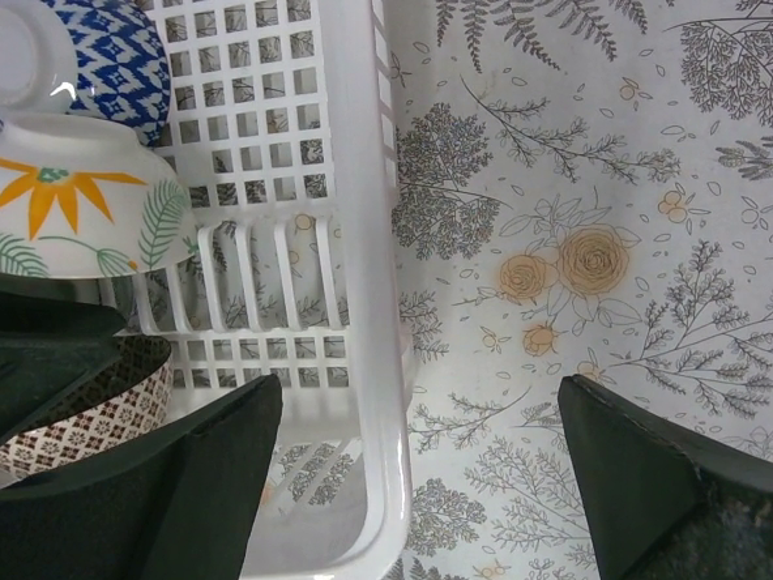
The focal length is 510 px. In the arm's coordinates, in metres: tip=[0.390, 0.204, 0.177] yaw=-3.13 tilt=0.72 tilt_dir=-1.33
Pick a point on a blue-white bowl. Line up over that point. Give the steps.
Blue-white bowl: pixel (82, 58)
Going straight down, the gripper lands at: (478, 303)
Error right in the picture ≈ -0.208 m
Error up in the picture ≈ 0.135 m
Picture right, in the arm's axes = (cos(yaw), sin(yaw)) = (cos(-3.13), sin(-3.13)) = (-1.000, -0.012)
Picture up, in the arm's axes = (-sin(yaw), cos(yaw)) = (0.012, -1.000)
Move = error right × picture right + error up × picture up = -0.208 × (-1.000, -0.012) + 0.135 × (0.012, -1.000) = (0.210, -0.133) m
Target = tip + move = (0.390, 0.204) + (0.210, -0.133) = (0.600, 0.071) m
Distance to move = √(0.210² + (-0.133)²) = 0.249 m
Lined up already (within 0.02 m)? 0.249 ≥ 0.02, so no
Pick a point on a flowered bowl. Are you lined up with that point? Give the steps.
Flowered bowl: pixel (94, 208)
Going straight down, the gripper lands at: (478, 303)
Error right in the picture ≈ -0.165 m
Error up in the picture ≈ 0.054 m
Picture right, in the arm's axes = (cos(yaw), sin(yaw)) = (cos(-3.13), sin(-3.13)) = (-1.000, -0.012)
Picture up, in the arm's axes = (-sin(yaw), cos(yaw)) = (0.012, -1.000)
Move = error right × picture right + error up × picture up = -0.165 × (-1.000, -0.012) + 0.054 × (0.012, -1.000) = (0.166, -0.052) m
Target = tip + move = (0.390, 0.204) + (0.166, -0.052) = (0.556, 0.152) m
Distance to move = √(0.166² + (-0.052)²) = 0.174 m
Lined up (within 0.02 m)? 0.174 ≥ 0.02, so no
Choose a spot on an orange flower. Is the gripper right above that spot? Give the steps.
Orange flower: pixel (541, 340)
Going straight down, the gripper lands at: (478, 303)
Error right in the picture ≈ 0.039 m
Error up in the picture ≈ -0.022 m
Picture right, in the arm's axes = (cos(yaw), sin(yaw)) = (cos(-3.13), sin(-3.13)) = (-1.000, -0.012)
Picture up, in the arm's axes = (-sin(yaw), cos(yaw)) = (0.012, -1.000)
Move = error right × picture right + error up × picture up = 0.039 × (-1.000, -0.012) + (-0.022) × (0.012, -1.000) = (-0.039, 0.022) m
Target = tip + move = (0.390, 0.204) + (-0.039, 0.022) = (0.351, 0.226) m
Distance to move = √((-0.039)² + 0.022²) = 0.045 m
Lined up (within 0.02 m)? 0.045 ≥ 0.02, so no
